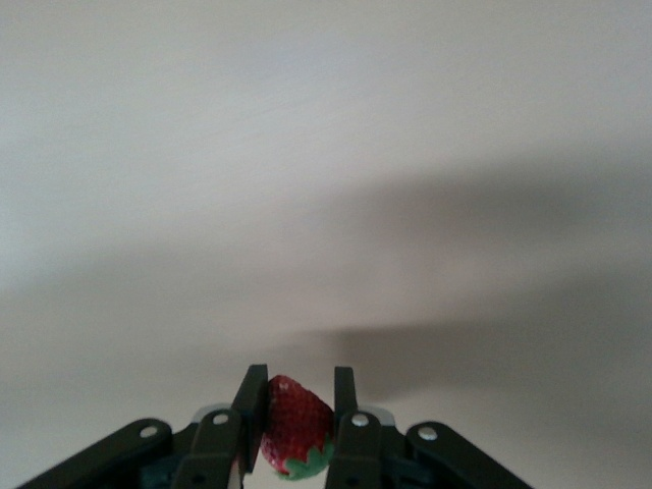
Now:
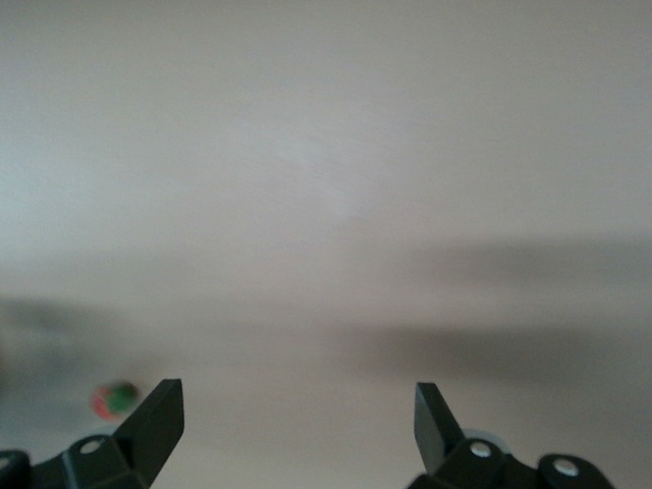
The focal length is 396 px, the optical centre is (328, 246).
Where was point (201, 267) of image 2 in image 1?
[46, 221]
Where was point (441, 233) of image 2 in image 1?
[409, 82]
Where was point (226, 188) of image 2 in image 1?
[51, 83]
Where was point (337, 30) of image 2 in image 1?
out of view
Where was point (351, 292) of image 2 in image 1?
[280, 215]
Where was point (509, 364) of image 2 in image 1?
[554, 285]
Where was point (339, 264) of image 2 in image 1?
[251, 171]
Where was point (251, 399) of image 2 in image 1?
[167, 408]
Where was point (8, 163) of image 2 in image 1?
out of view
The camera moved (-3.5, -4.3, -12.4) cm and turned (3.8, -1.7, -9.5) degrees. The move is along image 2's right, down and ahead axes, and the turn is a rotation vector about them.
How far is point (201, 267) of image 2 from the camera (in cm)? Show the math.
Same point in image 1: (46, 221)
Lens distortion: small
Corrected for the turn = (46, 221) rotated by (-3.8, 1.7, 9.5) degrees = (70, 203)
Parallax in x = 70 - 201 = -131 px
Pixels from centre = 70 - 328 = -258 px
Depth = (focal length · move right - pixels from centre · move ahead) / parallax = (396 · (-3.5) - (-258) · (-12.4)) / (-131) = (-1386 - 3199.2) / (-131) = -4585.2 / (-131) = 35.0 cm
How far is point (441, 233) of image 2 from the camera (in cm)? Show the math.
Same point in image 1: (409, 82)
Lens distortion: small
Corrected for the turn = (409, 82) rotated by (-3.8, 1.7, 9.5) degrees = (443, 127)
Parallax in y = 127 - 233 = -106 px
Pixels from centre = 127 - 246 = -119 px
Depth = (focal length · move down - pixels from centre · move ahead) / parallax = (396 · (-4.3) - (-119) · (-12.4)) / (-106) = (-1702.8 - 1475.6) / (-106) = -3178.4 / (-106) = 30.0 cm
